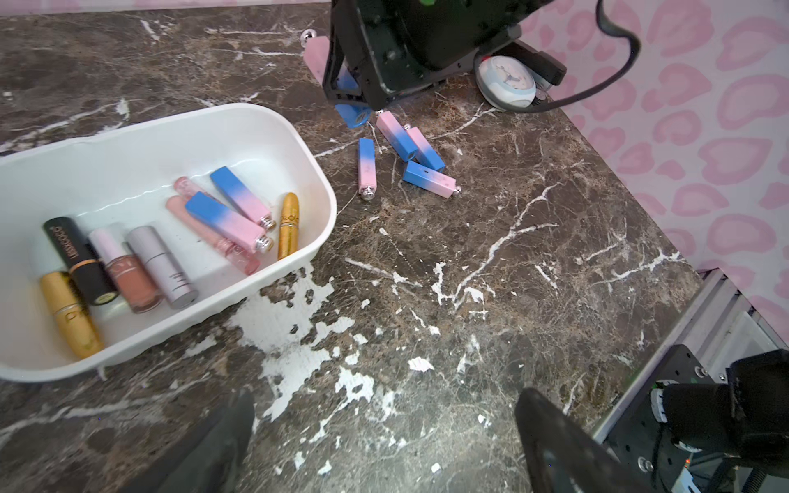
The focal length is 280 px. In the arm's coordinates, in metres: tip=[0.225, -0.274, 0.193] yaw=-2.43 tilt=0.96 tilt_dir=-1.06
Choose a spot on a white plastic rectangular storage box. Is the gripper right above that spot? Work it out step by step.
White plastic rectangular storage box: pixel (102, 178)
Going straight down, the gripper lands at: (330, 394)
Error right in the image ≈ -0.219 m
Error up in the image ≈ 0.161 m
Image right, in the arm's axes = (cos(yaw), sin(yaw)) = (cos(-2.43), sin(-2.43)) = (-0.757, -0.653)
Image up, in the arm's axes = (-sin(yaw), cos(yaw)) = (0.653, -0.757)
Move = error right × image right + error up × image up = -0.219 × (-0.757, -0.653) + 0.161 × (0.653, -0.757) = (0.271, 0.021) m
Target = tip + move = (0.225, -0.274) + (0.271, 0.021) = (0.496, -0.253) m
Length of the move = √(0.271² + 0.021²) = 0.272 m
Lined up (within 0.02 m)? 0.272 ≥ 0.02, so no
